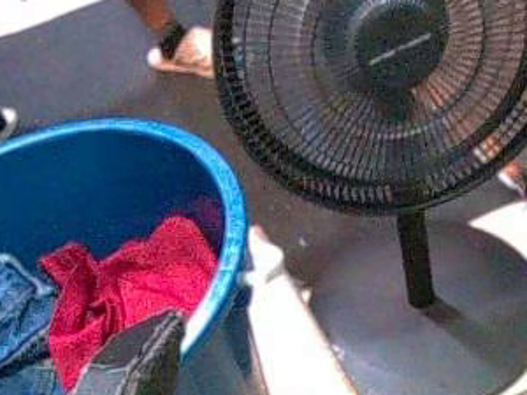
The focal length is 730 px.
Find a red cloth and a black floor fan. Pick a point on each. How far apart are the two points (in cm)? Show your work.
Red cloth: pixel (162, 272), depth ~ 62.6 cm
Black floor fan: pixel (397, 18), depth ~ 65.2 cm
Gap in the image plane ~ 30.8 cm
Depth gap = 65.2 - 62.6 = 2.6 cm
Total distance = sqrt(gap in the image plane**2 + depth gap**2) = sqrt(30.8**2 + 2.6**2) = 30.9 cm
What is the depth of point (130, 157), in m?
0.60
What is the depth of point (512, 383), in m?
0.92
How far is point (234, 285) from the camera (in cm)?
43.9
